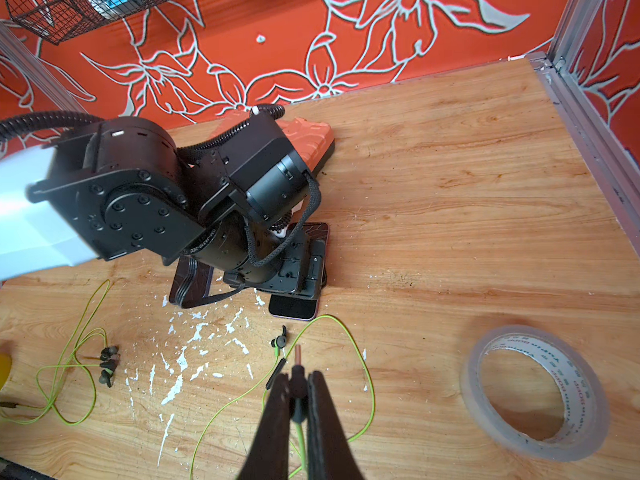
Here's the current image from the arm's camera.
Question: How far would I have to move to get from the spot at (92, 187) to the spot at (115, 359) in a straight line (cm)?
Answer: 37.9

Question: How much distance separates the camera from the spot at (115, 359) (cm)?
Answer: 39.8

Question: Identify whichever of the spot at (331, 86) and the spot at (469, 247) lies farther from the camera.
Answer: spot at (331, 86)

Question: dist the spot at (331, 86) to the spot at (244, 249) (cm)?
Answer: 54.5

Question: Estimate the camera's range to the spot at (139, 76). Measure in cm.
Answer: 65.2

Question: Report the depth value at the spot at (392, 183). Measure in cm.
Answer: 45.2

